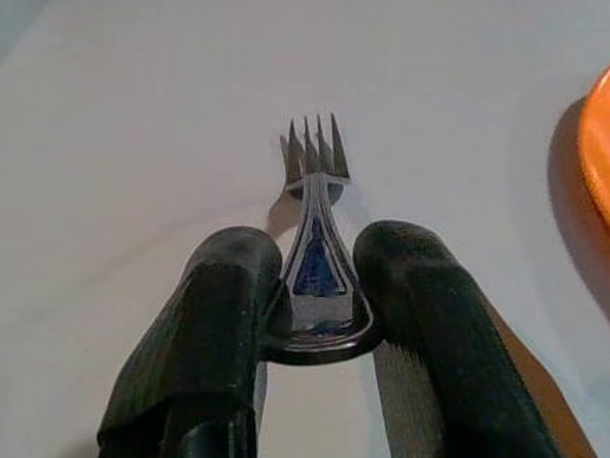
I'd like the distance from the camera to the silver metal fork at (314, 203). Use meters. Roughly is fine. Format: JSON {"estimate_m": 0.12}
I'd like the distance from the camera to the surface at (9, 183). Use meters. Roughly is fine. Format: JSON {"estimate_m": 0.22}
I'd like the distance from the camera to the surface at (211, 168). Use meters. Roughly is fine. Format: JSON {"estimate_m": 0.23}
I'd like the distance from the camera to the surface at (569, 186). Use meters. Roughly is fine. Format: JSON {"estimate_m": 0.21}
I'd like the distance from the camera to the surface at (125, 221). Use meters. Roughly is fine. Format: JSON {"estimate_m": 0.20}
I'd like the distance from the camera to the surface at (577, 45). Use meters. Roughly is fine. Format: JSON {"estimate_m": 0.30}
